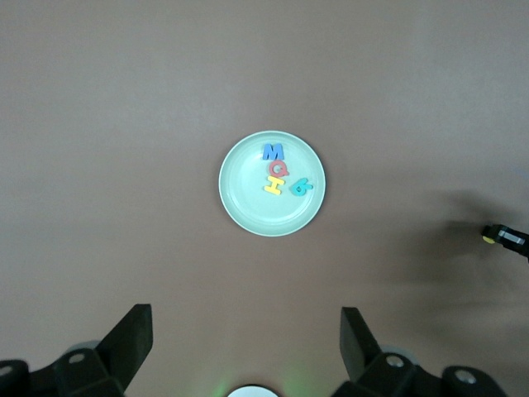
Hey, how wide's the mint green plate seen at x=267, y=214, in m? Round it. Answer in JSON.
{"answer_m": 0.20}
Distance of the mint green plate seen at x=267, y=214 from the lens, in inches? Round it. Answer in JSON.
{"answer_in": 25}
